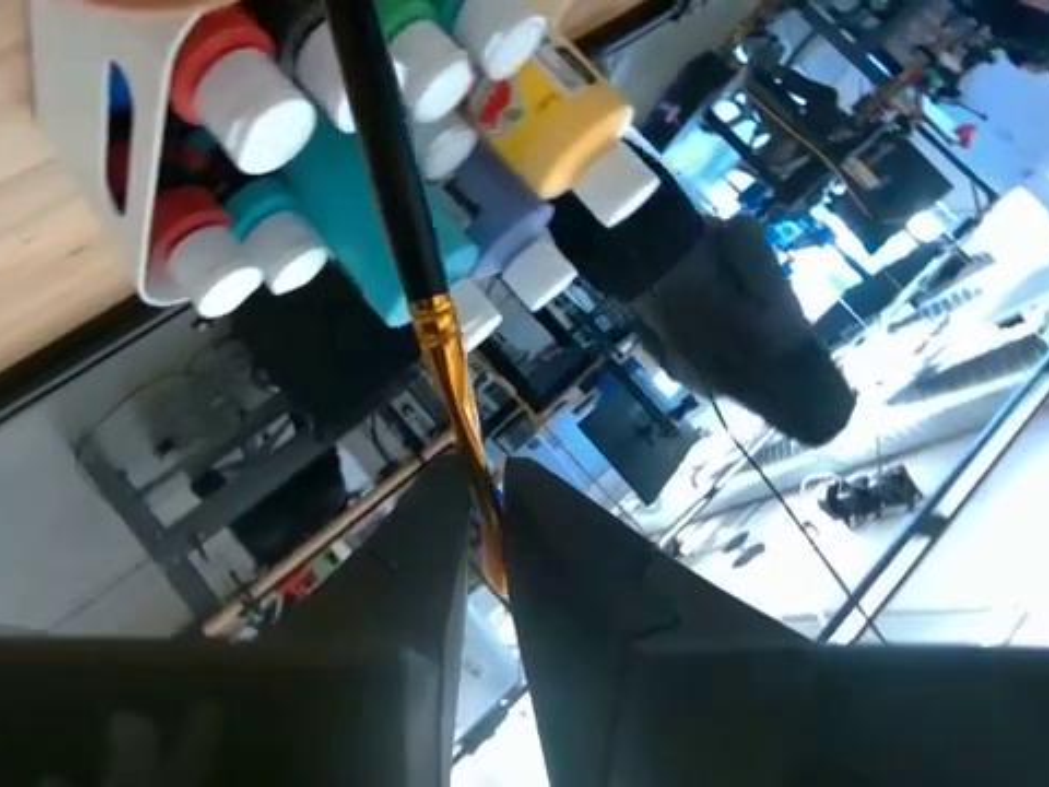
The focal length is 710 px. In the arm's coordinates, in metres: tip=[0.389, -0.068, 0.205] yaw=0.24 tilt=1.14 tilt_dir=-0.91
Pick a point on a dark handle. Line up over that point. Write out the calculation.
Dark handle: pixel (379, 132)
Going straight down, the gripper lands: above the image
Gap right in the image ~ 0.017 m
Gap up in the image ~ 0.033 m (measured in the arm's xy plane; from this camera angle, the point appears below the landing spot)
Image right, in the arm's axes = (cos(yaw), sin(yaw)) = (cos(0.24), sin(0.24)) = (0.971, 0.238)
Image up, in the arm's axes = (-sin(yaw), cos(yaw)) = (-0.238, 0.971)
Move = gap right * image right + gap up * image up = 0.017 * (0.971, 0.238) + 0.033 * (-0.238, 0.971) = (0.009, 0.036) m
Goal = tip + move = (0.389, -0.068) + (0.009, 0.036) = (0.398, -0.032) m
Distance to move = sqrt(0.009**2 + 0.036**2) = 0.037 m
Lined up before moving (within 0.02 m)? 0.037 >= 0.02, so no
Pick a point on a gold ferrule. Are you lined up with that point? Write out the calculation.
Gold ferrule: pixel (444, 359)
Going straight down, the gripper lands: above the image
Gap right in the image ~ 0.008 m
Gap up in the image ~ 0.017 m (measured in the arm's xy plane; from this camera angle, the point appears below the landing spot)
Image right, in the arm's axes = (cos(yaw), sin(yaw)) = (cos(0.24), sin(0.24)) = (0.971, 0.238)
Image up, in the arm's axes = (-sin(yaw), cos(yaw)) = (-0.238, 0.971)
Move = gap right * image right + gap up * image up = 0.008 * (0.971, 0.238) + 0.017 * (-0.238, 0.971) = (0.004, 0.018) m
Goal = tip + move = (0.389, -0.068) + (0.004, 0.018) = (0.393, -0.050) m
Distance to move = sqrt(0.004**2 + 0.018**2) = 0.018 m
Lined up (within 0.02 m)? 0.018 < 0.02, so yes
